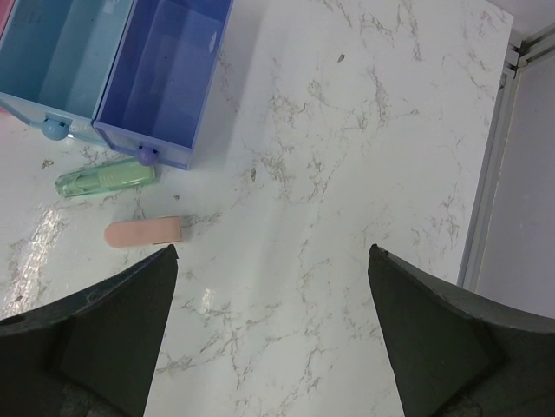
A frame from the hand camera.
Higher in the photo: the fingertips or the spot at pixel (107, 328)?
the fingertips
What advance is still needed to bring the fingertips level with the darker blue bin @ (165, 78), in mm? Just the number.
237
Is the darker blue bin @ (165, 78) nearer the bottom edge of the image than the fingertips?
no
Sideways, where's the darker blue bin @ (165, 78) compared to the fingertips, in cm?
left by 10.7
